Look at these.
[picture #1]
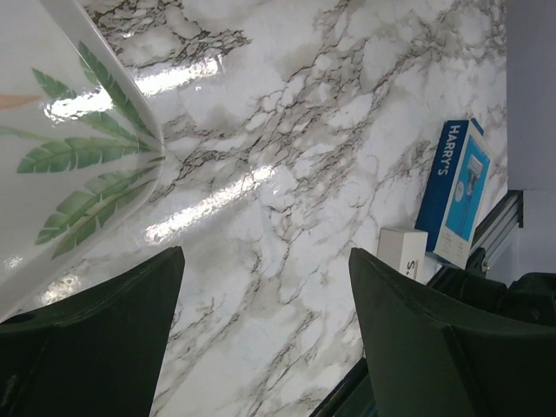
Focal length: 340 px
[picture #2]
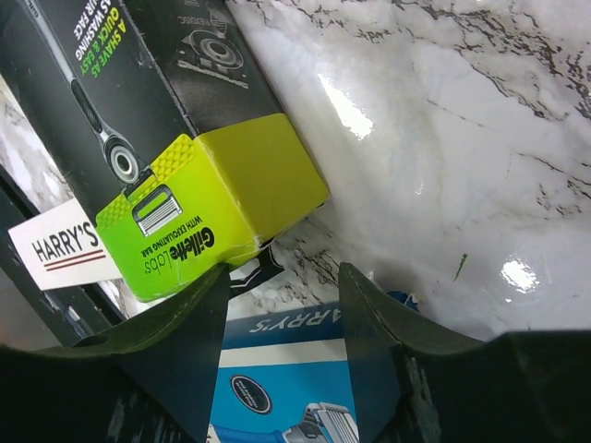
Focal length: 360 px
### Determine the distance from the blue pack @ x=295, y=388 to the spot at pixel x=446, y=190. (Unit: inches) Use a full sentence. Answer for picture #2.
The real-world distance between the blue pack @ x=295, y=388 and the spot at pixel x=446, y=190 is approximately 4.5 inches.

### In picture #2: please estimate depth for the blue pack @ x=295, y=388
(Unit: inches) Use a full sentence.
The camera sees the blue pack @ x=295, y=388 at a depth of 6.8 inches.

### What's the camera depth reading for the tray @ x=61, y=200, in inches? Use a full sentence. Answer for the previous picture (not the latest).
The scene depth at the tray @ x=61, y=200 is 7.5 inches.

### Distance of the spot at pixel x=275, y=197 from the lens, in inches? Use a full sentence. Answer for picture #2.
Seen from the camera, the spot at pixel x=275, y=197 lies at a depth of 5.4 inches.

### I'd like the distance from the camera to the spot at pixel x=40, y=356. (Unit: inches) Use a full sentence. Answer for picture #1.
The range from the camera to the spot at pixel x=40, y=356 is 2.5 inches.

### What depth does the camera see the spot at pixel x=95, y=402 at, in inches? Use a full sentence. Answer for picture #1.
Seen from the camera, the spot at pixel x=95, y=402 lies at a depth of 3.2 inches.

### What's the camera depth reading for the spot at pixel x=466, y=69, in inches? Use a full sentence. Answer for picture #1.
Along the camera's viewing axis, the spot at pixel x=466, y=69 is 19.9 inches out.

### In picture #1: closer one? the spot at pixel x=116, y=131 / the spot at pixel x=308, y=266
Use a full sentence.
In the depth comparison of the spot at pixel x=116, y=131 and the spot at pixel x=308, y=266, the closer one is the spot at pixel x=116, y=131.

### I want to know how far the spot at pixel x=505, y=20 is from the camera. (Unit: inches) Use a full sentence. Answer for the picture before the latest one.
The distance from the camera to the spot at pixel x=505, y=20 is 22.5 inches.

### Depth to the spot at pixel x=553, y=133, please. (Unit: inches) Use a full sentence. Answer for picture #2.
The camera sees the spot at pixel x=553, y=133 at a depth of 4.5 inches.

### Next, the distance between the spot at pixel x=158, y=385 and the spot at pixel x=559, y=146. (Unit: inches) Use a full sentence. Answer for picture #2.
The spot at pixel x=158, y=385 and the spot at pixel x=559, y=146 are 5.3 inches apart.

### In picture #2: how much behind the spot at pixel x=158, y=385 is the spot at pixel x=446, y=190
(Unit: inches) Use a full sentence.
The spot at pixel x=446, y=190 is more remote from the camera than the spot at pixel x=158, y=385 by 2.6 inches.

